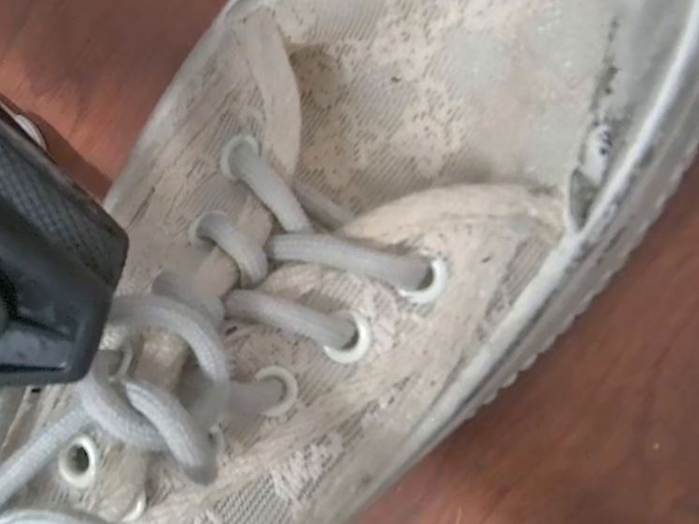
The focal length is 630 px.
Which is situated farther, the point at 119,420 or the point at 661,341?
the point at 661,341

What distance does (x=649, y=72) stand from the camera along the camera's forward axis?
0.375 feet

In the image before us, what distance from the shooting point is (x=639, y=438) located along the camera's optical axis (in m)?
0.151

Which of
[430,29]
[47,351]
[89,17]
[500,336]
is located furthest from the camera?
[89,17]

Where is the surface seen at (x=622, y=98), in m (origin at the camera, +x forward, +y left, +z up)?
(0.115, -0.040, 0.023)

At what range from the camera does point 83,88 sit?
0.184 metres

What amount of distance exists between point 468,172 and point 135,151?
0.222 feet

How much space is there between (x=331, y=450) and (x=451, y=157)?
5.8 centimetres

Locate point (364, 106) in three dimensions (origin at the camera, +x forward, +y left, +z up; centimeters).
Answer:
(14.0, -0.1, 3.0)

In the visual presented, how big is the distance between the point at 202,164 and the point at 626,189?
0.073 meters

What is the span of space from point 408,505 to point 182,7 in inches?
5.49

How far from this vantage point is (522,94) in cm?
12.8

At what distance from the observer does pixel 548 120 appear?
123mm

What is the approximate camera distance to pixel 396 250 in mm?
116

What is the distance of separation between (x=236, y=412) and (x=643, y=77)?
8.1cm

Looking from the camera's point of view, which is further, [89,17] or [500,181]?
[89,17]

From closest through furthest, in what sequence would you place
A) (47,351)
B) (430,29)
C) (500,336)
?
(47,351), (500,336), (430,29)

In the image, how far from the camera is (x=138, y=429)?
9.9 centimetres

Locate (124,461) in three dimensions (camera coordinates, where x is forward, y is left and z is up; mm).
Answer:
(102, 39, -32)

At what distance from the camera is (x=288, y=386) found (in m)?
0.114

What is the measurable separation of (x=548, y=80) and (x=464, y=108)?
0.015 m

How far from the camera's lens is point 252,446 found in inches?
4.30
